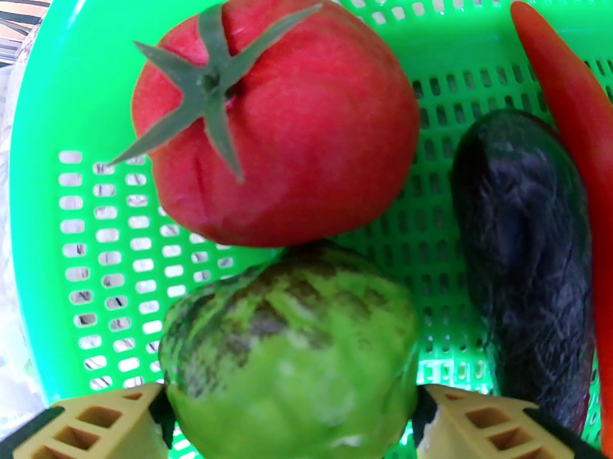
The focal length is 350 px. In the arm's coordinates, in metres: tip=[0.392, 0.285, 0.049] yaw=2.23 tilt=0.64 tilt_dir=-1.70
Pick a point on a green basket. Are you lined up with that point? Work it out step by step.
Green basket: at (102, 261)
Going straight down, the gripper lands at: (304, 381)
Gap right in the picture: about -0.079 m
Gap up in the picture: about 0.028 m
Picture right, in the arm's axes = (cos(yaw), sin(yaw)) = (cos(2.23), sin(2.23)) = (-0.612, 0.790)
Picture up, in the arm's axes = (-sin(yaw), cos(yaw)) = (-0.790, -0.612)
Move = gap right * picture right + gap up * picture up = -0.079 * (-0.612, 0.790) + 0.028 * (-0.790, -0.612) = (0.026, -0.080) m
New position = tip + move = (0.392, 0.285) + (0.026, -0.080) = (0.418, 0.205) m
Length of the move = sqrt(0.026^2 + (-0.080)^2) = 0.084 m
Lined up (within 0.02 m)? 0.084 >= 0.02, so no
